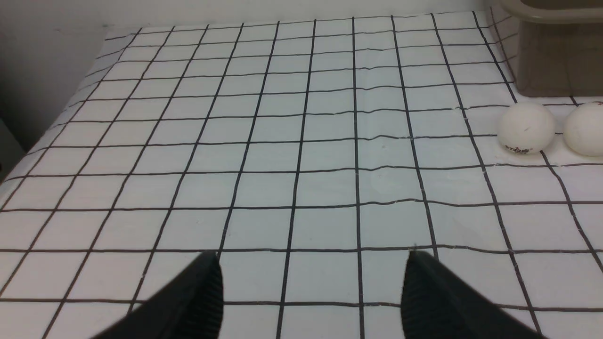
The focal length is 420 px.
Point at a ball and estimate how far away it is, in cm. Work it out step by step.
Pixel: (582, 130)
Edges: (583, 104), (583, 155)
Size in the image = 155 - 104 = 51 px
Actual size ~ 3.8 cm
Distance from the camera = focal length * actual size / size in the image = 420 * 3.8 / 51 = 31.3 cm
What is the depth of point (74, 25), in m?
0.580
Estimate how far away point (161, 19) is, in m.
0.571
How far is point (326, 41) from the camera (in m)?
0.506
